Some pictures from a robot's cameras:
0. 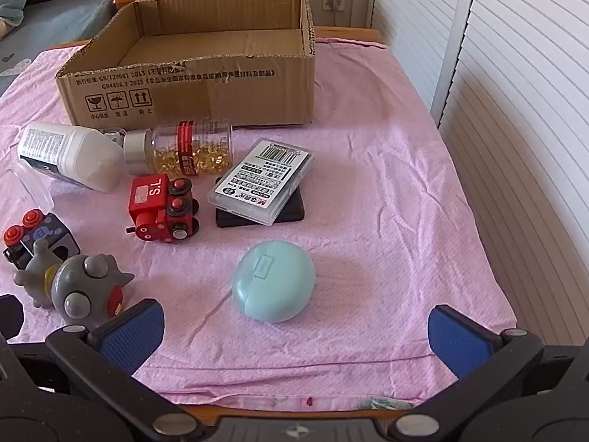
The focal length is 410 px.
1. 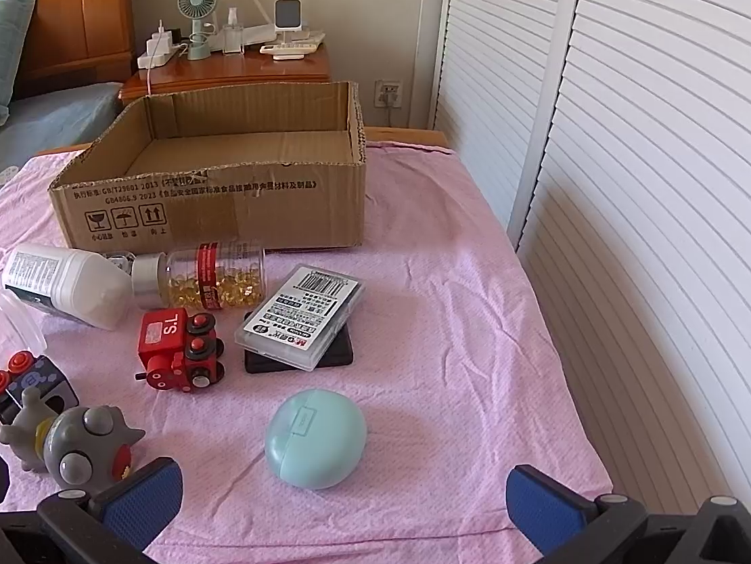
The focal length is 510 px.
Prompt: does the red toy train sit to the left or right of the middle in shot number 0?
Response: left

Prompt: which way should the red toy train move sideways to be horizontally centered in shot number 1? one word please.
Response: right

